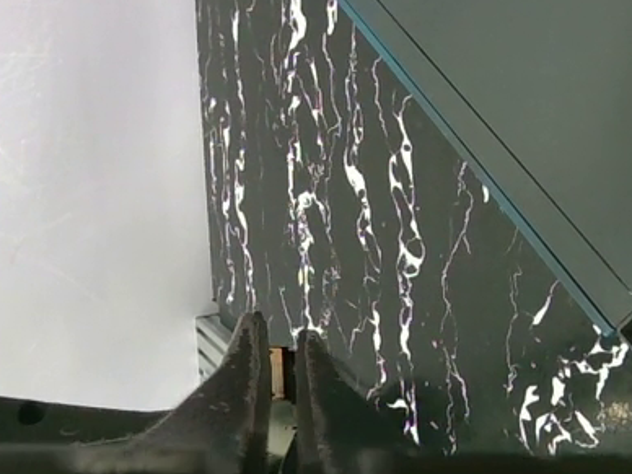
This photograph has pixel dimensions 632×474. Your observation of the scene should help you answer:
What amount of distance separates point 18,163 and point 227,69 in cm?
25.8

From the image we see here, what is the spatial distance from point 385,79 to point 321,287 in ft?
0.590

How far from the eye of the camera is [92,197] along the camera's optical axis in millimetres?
730

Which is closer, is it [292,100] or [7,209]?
[292,100]

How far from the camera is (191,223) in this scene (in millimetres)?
791

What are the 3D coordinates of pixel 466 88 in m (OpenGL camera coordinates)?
(0.065, 0.064, -0.281)

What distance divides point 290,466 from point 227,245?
1.761 ft

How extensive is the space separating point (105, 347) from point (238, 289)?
0.213 m

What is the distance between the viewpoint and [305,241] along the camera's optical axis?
1.732 ft

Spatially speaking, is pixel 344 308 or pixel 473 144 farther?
pixel 344 308

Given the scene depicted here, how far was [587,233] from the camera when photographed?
23.4cm

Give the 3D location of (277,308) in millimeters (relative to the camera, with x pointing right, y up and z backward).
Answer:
(-36, -67, -593)

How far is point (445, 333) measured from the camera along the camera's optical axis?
1.250 ft

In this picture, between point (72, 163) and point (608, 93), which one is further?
point (72, 163)

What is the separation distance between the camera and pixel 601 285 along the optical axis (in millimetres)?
232

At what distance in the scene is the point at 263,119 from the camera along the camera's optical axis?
1.874 ft

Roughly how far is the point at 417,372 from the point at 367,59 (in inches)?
8.06

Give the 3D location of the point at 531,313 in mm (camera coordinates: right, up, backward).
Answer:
(108, -38, -320)

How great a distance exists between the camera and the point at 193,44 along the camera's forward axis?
721 millimetres

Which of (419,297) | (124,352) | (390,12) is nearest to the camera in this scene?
(390,12)

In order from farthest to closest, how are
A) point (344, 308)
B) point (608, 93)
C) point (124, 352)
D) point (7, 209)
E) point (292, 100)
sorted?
point (124, 352) > point (7, 209) > point (292, 100) > point (344, 308) > point (608, 93)

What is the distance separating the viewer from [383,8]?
32.6 centimetres

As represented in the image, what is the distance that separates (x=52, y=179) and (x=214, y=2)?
266mm
